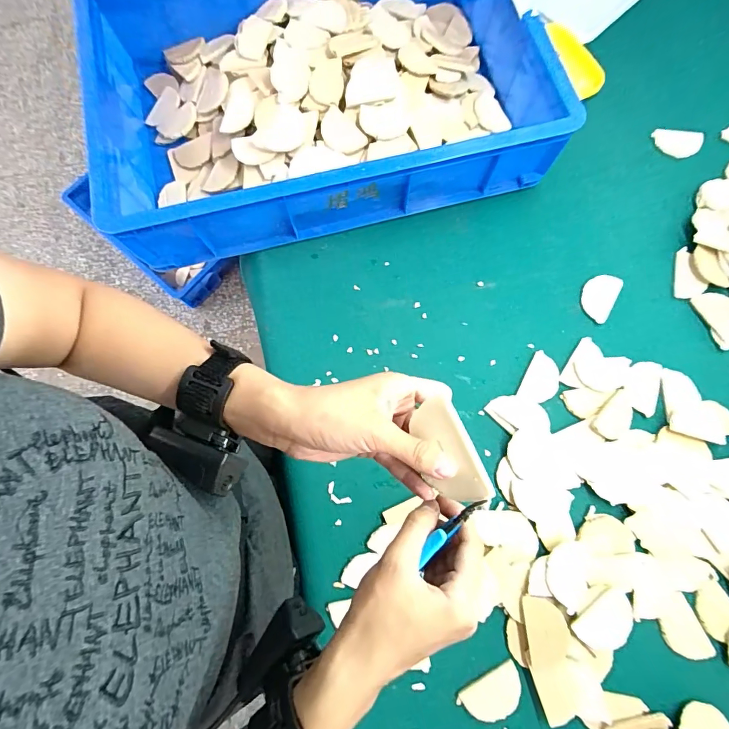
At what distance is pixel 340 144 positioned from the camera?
1.769 ft

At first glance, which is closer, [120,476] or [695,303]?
[120,476]

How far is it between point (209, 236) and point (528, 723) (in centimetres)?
68.9

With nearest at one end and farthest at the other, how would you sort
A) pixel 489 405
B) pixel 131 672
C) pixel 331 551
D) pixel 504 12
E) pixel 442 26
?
pixel 131 672, pixel 331 551, pixel 489 405, pixel 504 12, pixel 442 26

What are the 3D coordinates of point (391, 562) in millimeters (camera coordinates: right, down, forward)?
(17, 121, 241)

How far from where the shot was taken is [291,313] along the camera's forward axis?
22.01 inches

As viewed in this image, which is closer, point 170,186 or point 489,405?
point 489,405

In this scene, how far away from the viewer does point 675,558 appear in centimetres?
46.3

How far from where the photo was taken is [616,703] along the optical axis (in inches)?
16.93

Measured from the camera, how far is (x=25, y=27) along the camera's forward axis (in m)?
1.732

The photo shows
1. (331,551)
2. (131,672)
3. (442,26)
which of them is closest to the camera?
(131,672)

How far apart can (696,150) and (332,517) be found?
2.501 ft

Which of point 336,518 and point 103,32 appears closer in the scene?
point 336,518

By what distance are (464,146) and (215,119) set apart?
390 millimetres

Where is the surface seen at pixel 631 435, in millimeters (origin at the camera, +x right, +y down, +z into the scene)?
(334, 89, 494)

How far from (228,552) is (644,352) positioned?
55.3 centimetres

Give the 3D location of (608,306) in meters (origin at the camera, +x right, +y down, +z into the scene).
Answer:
(0.335, -0.079, 0.543)

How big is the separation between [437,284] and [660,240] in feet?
1.087

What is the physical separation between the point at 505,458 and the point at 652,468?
16.9cm

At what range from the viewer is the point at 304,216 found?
54.6 cm

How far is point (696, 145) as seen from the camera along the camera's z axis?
1.989 ft

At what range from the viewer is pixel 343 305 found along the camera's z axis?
1.845 ft

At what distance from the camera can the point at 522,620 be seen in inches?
17.58
